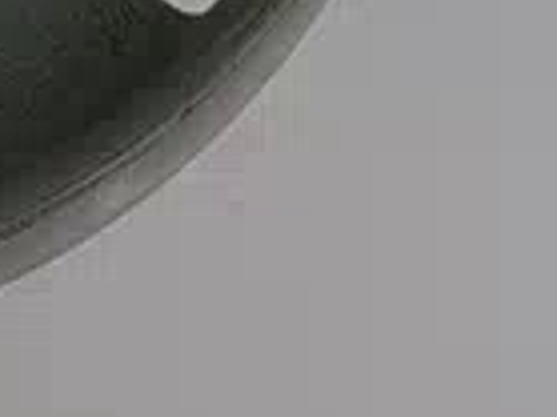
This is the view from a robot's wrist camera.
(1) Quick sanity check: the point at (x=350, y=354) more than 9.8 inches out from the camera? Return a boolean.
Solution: true
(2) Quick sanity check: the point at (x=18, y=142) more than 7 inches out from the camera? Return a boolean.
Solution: false
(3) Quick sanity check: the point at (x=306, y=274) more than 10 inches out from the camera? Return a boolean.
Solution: true
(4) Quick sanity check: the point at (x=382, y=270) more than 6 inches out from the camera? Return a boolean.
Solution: true
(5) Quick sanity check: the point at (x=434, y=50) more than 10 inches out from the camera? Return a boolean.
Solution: true
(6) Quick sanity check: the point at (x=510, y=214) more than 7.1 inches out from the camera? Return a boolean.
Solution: true
